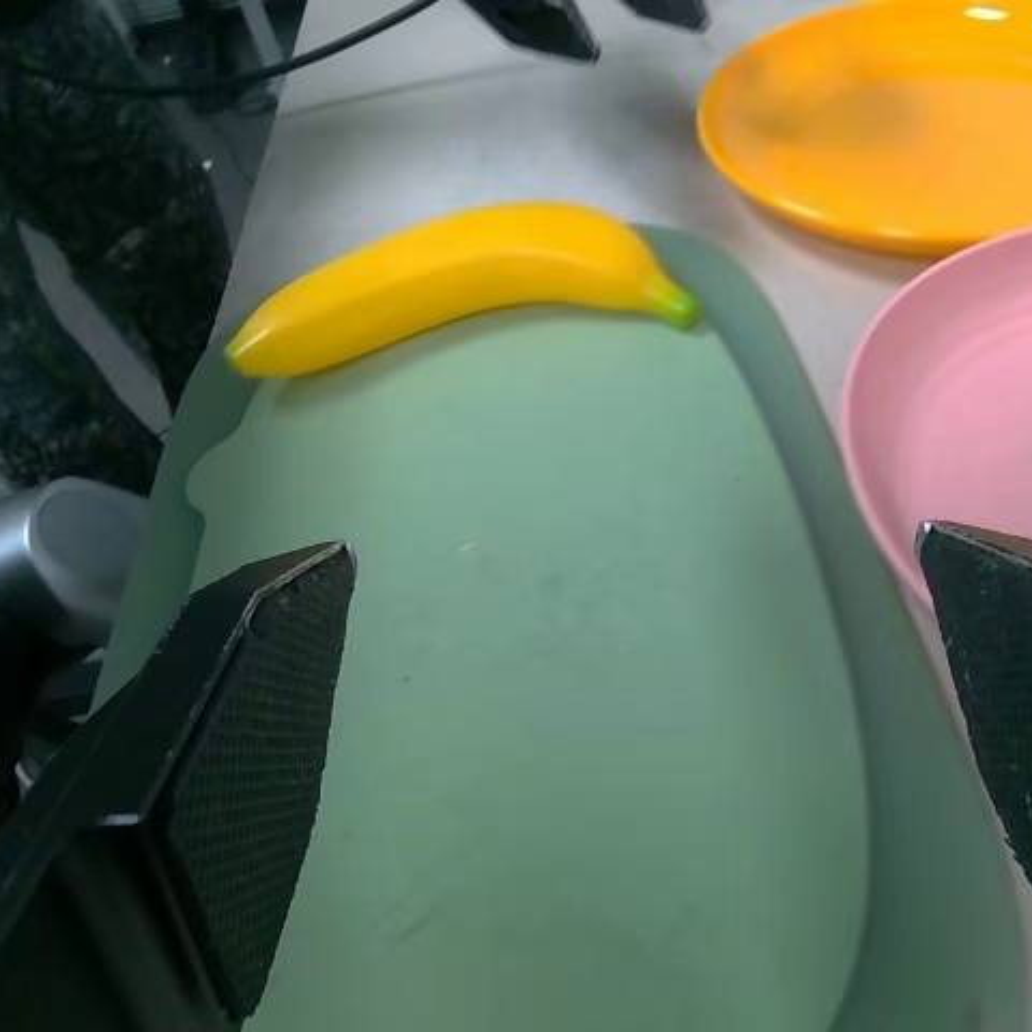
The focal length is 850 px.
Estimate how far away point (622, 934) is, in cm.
17.3
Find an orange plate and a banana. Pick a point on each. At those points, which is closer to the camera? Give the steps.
Orange plate: pixel (919, 127), depth ~ 36.3 cm
Banana: pixel (497, 256), depth ~ 29.5 cm
Comparison: 29.5 < 36.3
Closer to the camera: banana
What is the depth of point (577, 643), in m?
0.220
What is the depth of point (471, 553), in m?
0.244
